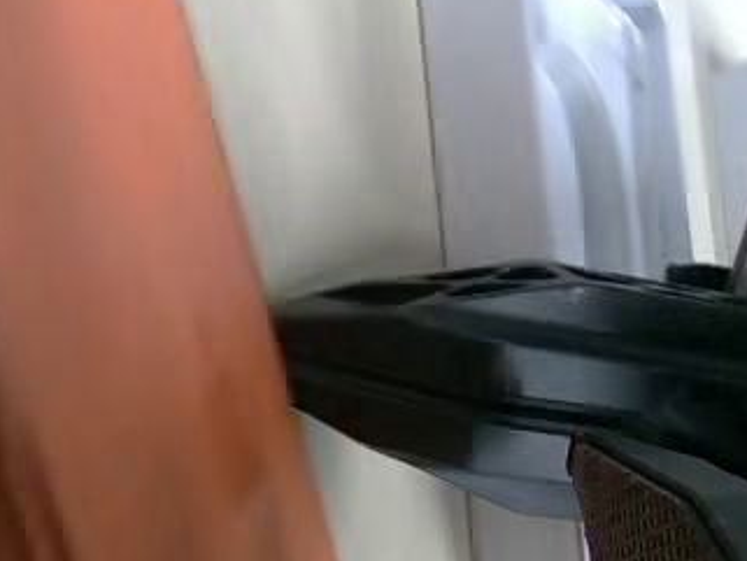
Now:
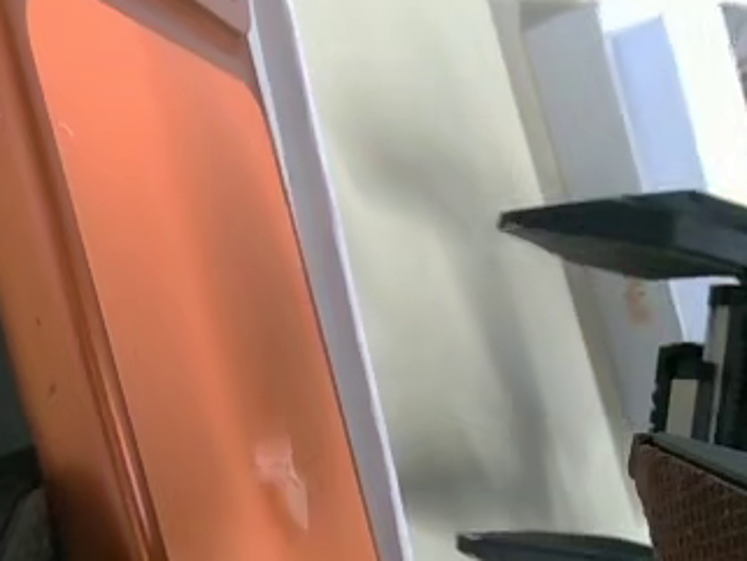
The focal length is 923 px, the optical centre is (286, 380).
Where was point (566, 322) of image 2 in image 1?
hidden
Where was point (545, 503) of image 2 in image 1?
hidden
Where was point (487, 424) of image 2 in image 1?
hidden
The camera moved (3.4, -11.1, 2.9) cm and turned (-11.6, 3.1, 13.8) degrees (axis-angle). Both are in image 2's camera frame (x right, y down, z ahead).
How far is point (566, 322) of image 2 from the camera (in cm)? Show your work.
Match in image 1: hidden, so can't triangulate
Depth by eye ≈ 30.7 cm
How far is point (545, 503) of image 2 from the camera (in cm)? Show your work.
Match in image 1: hidden, so can't triangulate
Depth by eye ≈ 26.8 cm
